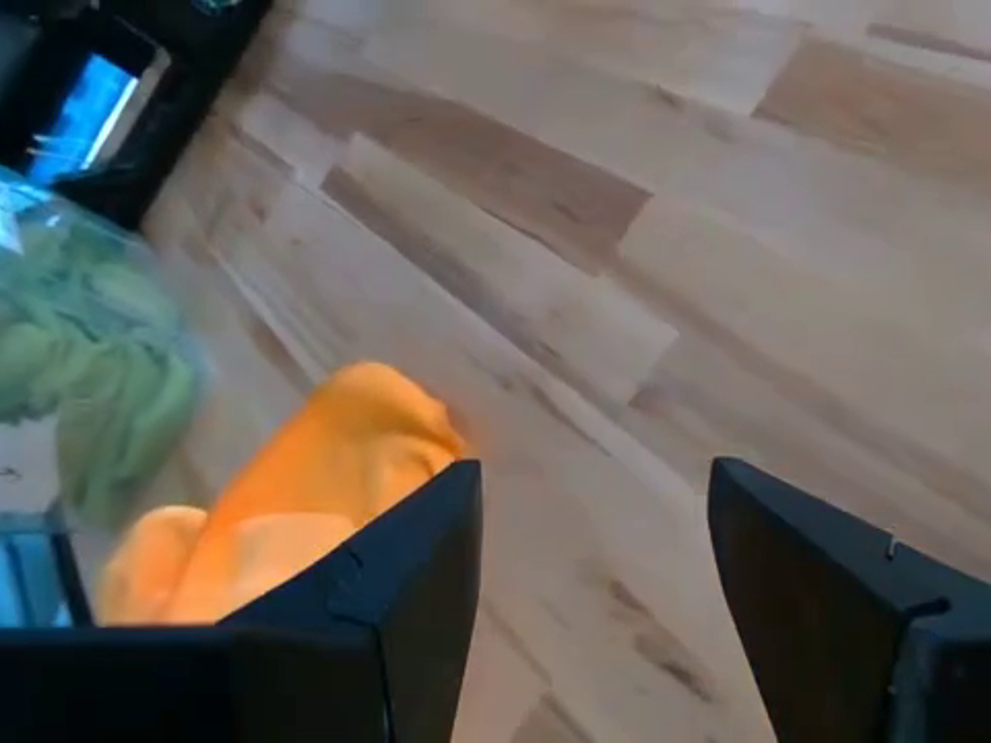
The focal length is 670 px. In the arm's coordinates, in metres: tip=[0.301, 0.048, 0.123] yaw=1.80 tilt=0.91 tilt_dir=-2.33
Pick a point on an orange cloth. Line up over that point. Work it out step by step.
Orange cloth: at (370, 440)
Spot straight below the gripper: (818, 552)
Offset right in the picture ≈ -0.197 m
Offset up in the picture ≈ 0.062 m
Picture right, in the arm's axes = (cos(yaw), sin(yaw)) = (cos(1.80), sin(1.80)) = (-0.227, 0.974)
Picture up, in the arm's axes = (-sin(yaw), cos(yaw)) = (-0.974, -0.227)
Move = offset right × picture right + offset up × picture up = -0.197 × (-0.227, 0.974) + 0.062 × (-0.974, -0.227) = (-0.016, -0.206) m
Target = tip + move = (0.301, 0.048) + (-0.016, -0.206) = (0.285, -0.158) m
Distance to move = √((-0.016)² + (-0.206)²) = 0.207 m
Lined up before the move (within 0.02 m)? 0.207 ≥ 0.02, so no
